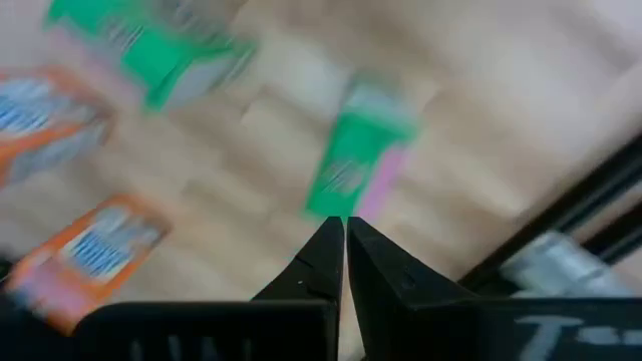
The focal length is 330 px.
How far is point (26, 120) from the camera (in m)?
0.250
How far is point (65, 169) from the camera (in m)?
0.377
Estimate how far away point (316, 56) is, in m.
0.276
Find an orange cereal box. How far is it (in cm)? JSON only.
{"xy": [63, 281], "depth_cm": 27.0}
